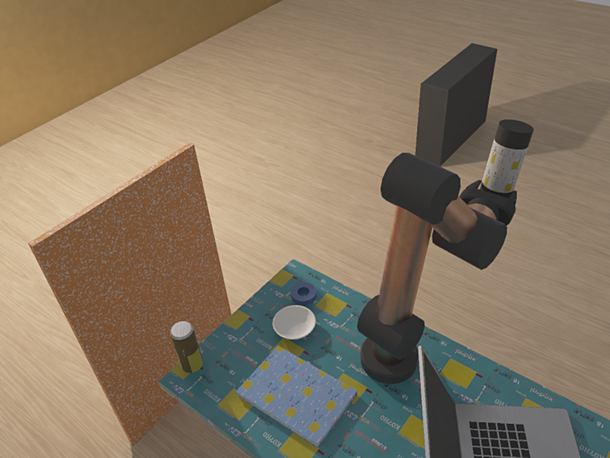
what depth is the book near 297,395 at
Give it in meters. No need to be exact. 1.3
What is the depth value of the point at 425,311, in meters? No need to be exact. 2.3
From this vantage point, how far off is the can near 186,346, in meters? No need to be exact. 1.3
how far the can near 186,346 from the bottle near 506,157
Give it in meters. No need to be exact. 0.8
Give me the depth of the bottle near 506,157. Give it in meters. No need to be exact. 1.3
What's the depth to the point at 50,409, in meters? No need to be exact. 2.1
Estimate how far from the lens the point at 229,365 is. Give it in meters. No need to be exact. 1.4
Checking: how far is the book near 297,395 from the point at 425,311, in meters? No need to be exact. 1.2
